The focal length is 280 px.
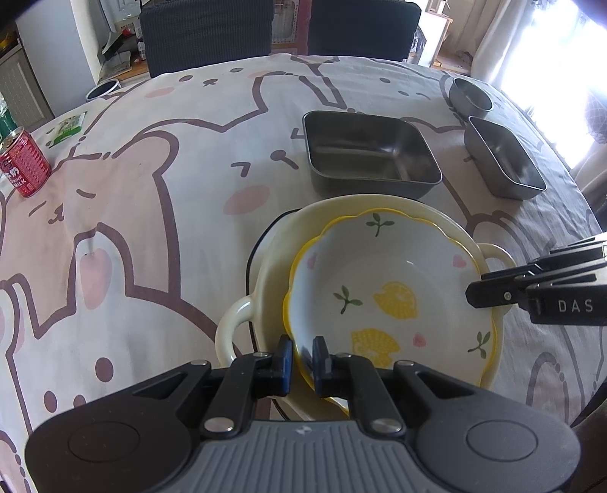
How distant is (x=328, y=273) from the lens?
0.596 ft

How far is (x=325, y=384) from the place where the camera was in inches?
4.00

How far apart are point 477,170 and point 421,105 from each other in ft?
0.505

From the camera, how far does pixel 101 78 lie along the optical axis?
1226 millimetres

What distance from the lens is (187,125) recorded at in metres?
0.310

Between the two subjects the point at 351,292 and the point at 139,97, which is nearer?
the point at 351,292

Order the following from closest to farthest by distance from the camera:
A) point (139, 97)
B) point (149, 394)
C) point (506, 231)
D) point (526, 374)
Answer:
point (149, 394) → point (526, 374) → point (506, 231) → point (139, 97)

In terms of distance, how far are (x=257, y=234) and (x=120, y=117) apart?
0.323 metres

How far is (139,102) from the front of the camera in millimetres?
331

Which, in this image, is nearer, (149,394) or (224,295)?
(149,394)

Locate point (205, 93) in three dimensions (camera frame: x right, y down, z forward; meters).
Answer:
(-0.147, -0.278, 0.344)

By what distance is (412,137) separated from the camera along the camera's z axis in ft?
0.924

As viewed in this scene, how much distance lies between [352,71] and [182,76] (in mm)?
299

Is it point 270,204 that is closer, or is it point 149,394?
point 149,394

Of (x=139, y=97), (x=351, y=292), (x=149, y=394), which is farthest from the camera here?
(x=139, y=97)

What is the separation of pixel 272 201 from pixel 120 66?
2148mm

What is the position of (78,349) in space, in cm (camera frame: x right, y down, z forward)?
(-20.3, 6.5, 19.2)

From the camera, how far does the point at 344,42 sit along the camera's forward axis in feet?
2.390

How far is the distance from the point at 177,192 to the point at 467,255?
0.892 ft

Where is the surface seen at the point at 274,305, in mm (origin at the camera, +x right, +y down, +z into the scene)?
(-16, 16, 160)

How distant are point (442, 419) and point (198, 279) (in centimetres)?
21.5

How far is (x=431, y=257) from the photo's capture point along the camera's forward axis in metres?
0.190

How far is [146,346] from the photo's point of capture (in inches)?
8.01
